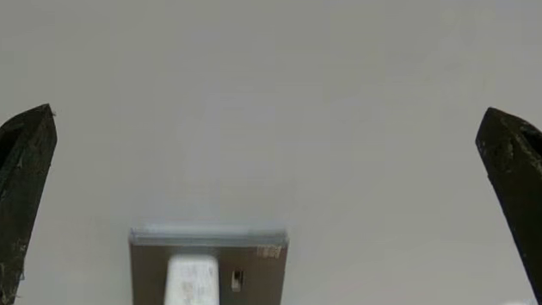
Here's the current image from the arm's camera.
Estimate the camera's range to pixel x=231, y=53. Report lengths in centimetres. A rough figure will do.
31 cm.
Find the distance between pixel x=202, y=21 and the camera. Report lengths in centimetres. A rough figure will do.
30 cm.
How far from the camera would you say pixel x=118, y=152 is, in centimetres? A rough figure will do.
33 cm.
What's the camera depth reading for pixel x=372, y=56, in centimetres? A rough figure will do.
32 cm.
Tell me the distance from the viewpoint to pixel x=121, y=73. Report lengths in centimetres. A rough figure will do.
31 cm.
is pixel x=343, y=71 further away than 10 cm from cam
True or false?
True.
